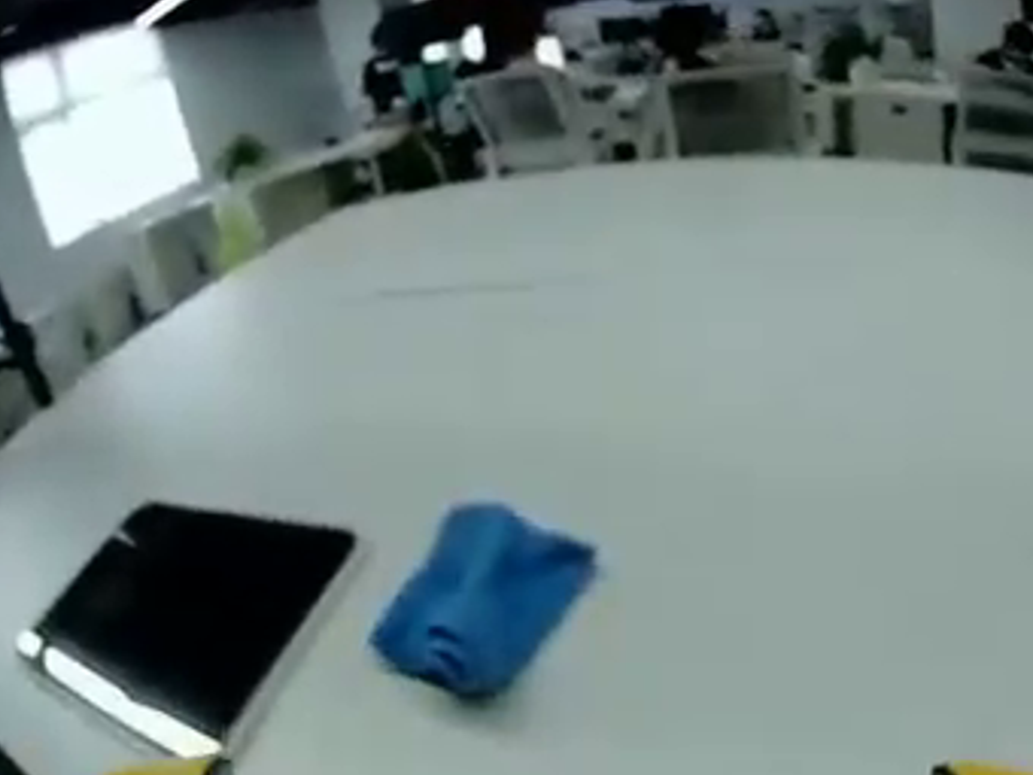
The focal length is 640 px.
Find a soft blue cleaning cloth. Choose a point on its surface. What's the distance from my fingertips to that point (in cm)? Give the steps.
Where the fingertips would meet: at (600, 742), depth ≈ 12.8 cm
Soft blue cleaning cloth: at (499, 575), depth ≈ 26.6 cm
Forward = object depth - fingertip depth = 26.6 - 12.8 = 13.8 cm
Right of the fingertips ≈ -3.1 cm
Down from the fingertips ≈ -1.6 cm
Straight-line distance = sqrt(forward^2 + right^2 + down^2) = sqrt(13.8^2 + (-3.1)^2 + (-1.6)^2) = 14.2 cm
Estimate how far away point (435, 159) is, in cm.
404.6
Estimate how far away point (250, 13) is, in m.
4.662
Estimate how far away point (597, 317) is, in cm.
52.4
